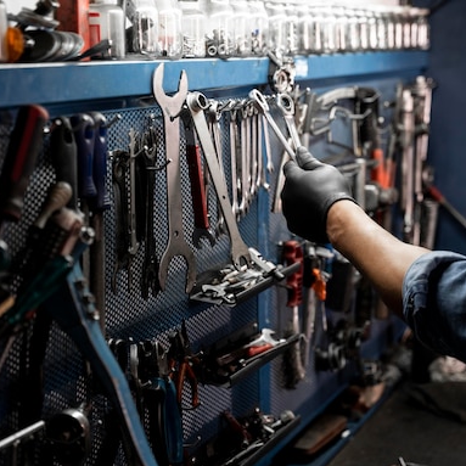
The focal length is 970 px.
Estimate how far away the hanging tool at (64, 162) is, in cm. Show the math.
Opposite edges: (62, 117), (70, 207)
Actual size parallel to the image plane ≈ 17.1 cm
Size in the image = √((70 − 62)² + (207 − 117)²) = 90 px
Depth = focal length × actual size / size in the image = 970 × 17.1 / 90 = 184.3 cm
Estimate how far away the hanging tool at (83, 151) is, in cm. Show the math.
Opposite edges: (81, 113), (91, 199)
Actual size parallel to the image plane ≈ 16.6 cm
Size in the image = √((91 − 81)² + (199 − 113)²) = 87 px
Depth = focal length × actual size / size in the image = 970 × 16.6 / 87 = 185.1 cm
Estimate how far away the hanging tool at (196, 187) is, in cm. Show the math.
Opposite edges: (187, 112), (199, 248)
Actual size parallel to the image plane ≈ 33.2 cm
Size in the image = √((199 − 187)² + (248 − 112)²) = 137 px
Depth = focal length × actual size / size in the image = 970 × 33.2 / 137 = 235.1 cm
